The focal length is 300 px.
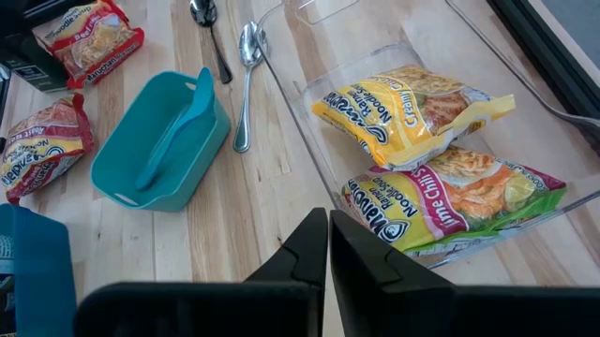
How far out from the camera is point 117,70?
471 millimetres

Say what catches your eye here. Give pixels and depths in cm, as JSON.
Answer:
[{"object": "red-and-yellow ramen packet", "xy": [89, 38], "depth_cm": 44.5}]

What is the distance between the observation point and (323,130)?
343 mm

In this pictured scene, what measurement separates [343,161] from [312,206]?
0.191ft

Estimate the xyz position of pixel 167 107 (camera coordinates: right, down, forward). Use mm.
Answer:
(-168, -79, 384)

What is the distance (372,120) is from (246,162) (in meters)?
0.166

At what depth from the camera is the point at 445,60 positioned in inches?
13.23

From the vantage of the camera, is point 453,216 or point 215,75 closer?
point 453,216

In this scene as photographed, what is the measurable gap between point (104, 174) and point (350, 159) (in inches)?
10.78

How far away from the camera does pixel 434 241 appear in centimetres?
17.9

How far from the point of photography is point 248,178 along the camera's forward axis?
34.6 cm

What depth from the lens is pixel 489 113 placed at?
224 mm

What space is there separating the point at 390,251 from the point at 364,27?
1.222ft

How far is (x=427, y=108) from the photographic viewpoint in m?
0.233

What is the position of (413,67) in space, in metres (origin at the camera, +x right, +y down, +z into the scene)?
(0.111, -0.099, 0.294)

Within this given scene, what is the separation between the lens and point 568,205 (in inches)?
10.10

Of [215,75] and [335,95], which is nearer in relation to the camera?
[335,95]
